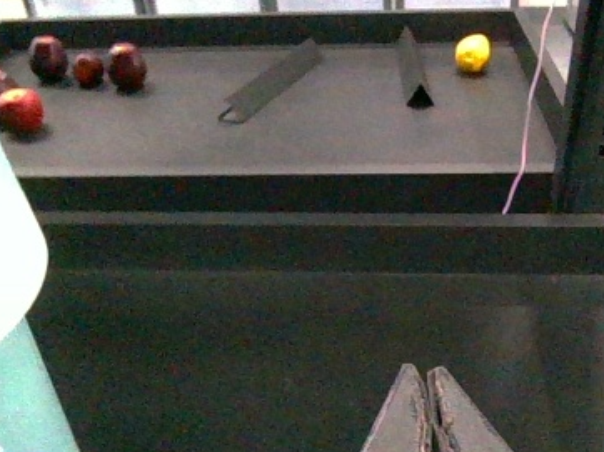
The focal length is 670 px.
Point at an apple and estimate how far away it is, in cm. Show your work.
Pixel: (19, 107)
Opposite edges: (19, 89), (19, 132)
Span in the image = 132 − 89 = 43 px
True span ≈ 7.5 cm
Depth = focal length × true span / span in the image = 670 × 7.5 / 43 = 116.9 cm
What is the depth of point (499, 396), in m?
0.64
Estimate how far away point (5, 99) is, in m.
1.13
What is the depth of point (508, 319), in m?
0.73
